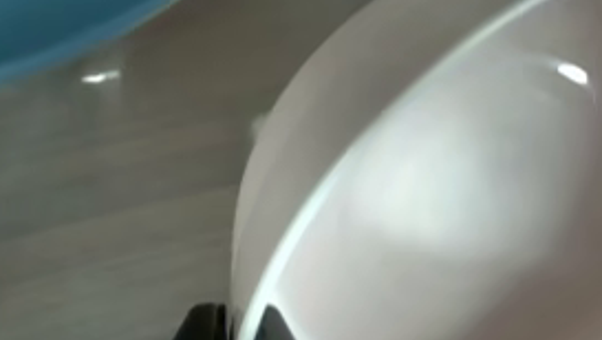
Okay, how far behind the surface at x=265, y=338 does the surface at x=201, y=199 sit? (Unit: meters)
around 0.128 m
Compute the depth of the surface at x=215, y=283 in camera coordinates. (Unit: meters)
around 0.219 m
Distance of the surface at x=155, y=263 relative to the surface at x=47, y=221? (Unit: meters)
around 0.034 m
The surface at x=91, y=321 is how far from the camera? (Unit: meters)
around 0.208 m
